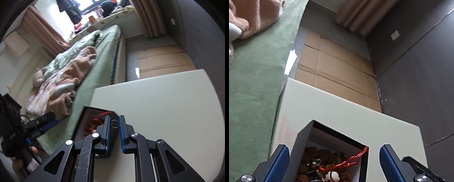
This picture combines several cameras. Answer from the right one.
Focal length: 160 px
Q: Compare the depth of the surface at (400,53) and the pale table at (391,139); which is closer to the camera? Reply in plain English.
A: The surface at (400,53) and the pale table at (391,139) differ in depth, and the closer of them is the pale table at (391,139).
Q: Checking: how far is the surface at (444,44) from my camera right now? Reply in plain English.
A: The distance from the camera to the surface at (444,44) comes out to 0.850 metres.
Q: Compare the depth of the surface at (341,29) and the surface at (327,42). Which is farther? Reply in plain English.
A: Between the surface at (327,42) and the surface at (341,29), the one that lies farther from the camera is the surface at (341,29).
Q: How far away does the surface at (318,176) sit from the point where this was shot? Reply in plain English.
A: Along the camera's viewing axis, the surface at (318,176) is 0.193 metres out.
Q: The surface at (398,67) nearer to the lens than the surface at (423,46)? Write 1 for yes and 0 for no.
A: 0
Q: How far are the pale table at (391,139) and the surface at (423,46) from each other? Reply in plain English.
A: The real-world distance between the pale table at (391,139) and the surface at (423,46) is approximately 0.918 metres.
